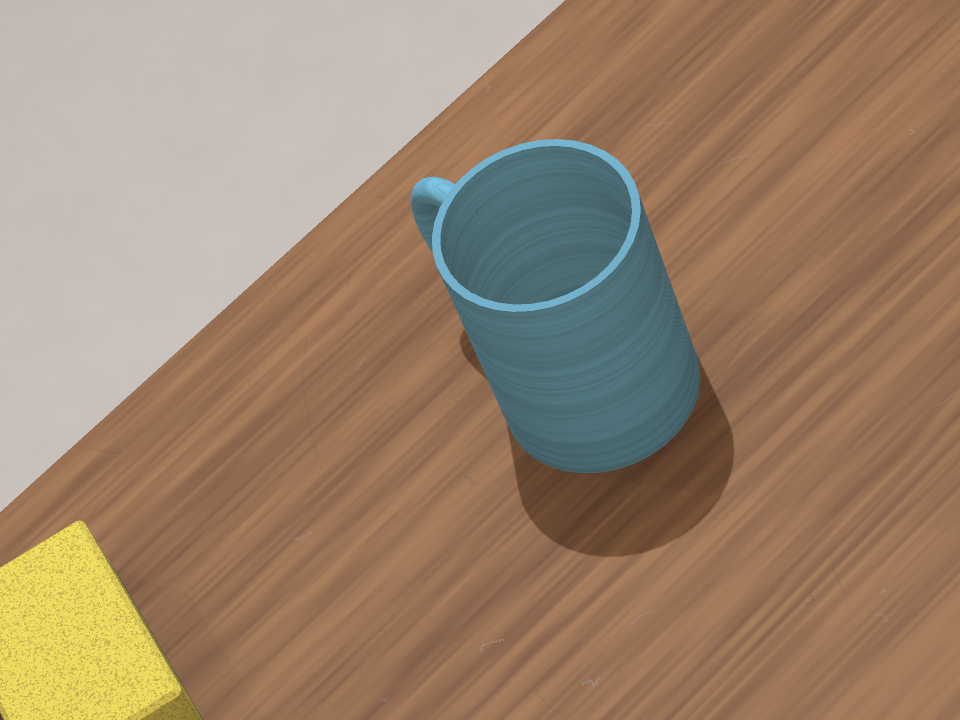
Q: How far does the camera sit from the mug at pixel (584, 345), in mm?
A: It's 1149 mm away.
Q: Which of the surface at (12, 269) and the surface at (609, 386) is at the greater distance from the camera?
A: The surface at (12, 269) is further away.
Q: Estimate the true distance between the mug at pixel (584, 345) and the surface at (190, 717). In mm, please.
A: roughly 188 mm
Q: What distance separates the surface at (562, 219) from the camera, in mm?
A: 1203 mm, roughly.
Q: In the actual world, the surface at (111, 467) is how far from the surface at (12, 269), in mm?
A: It comes to 1190 mm.
Q: What's the camera's distance to the surface at (190, 717), in mm?
A: Around 1171 mm.
